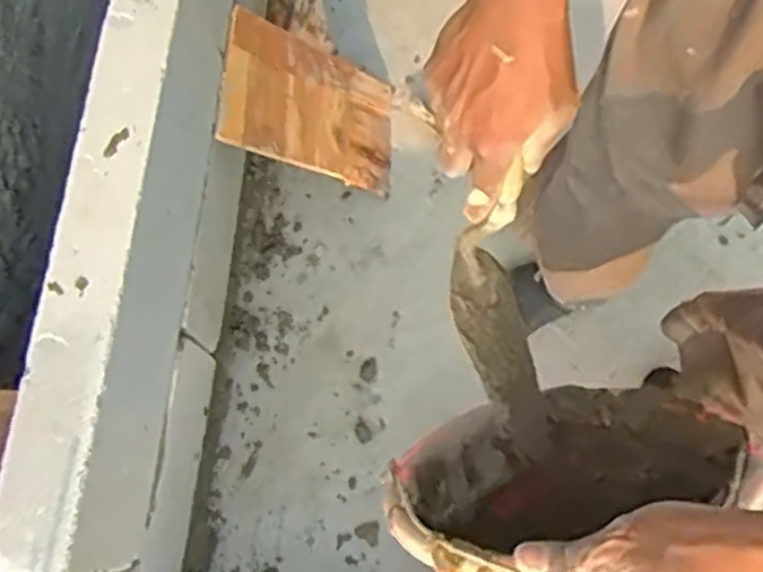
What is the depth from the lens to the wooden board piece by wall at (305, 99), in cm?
115.9
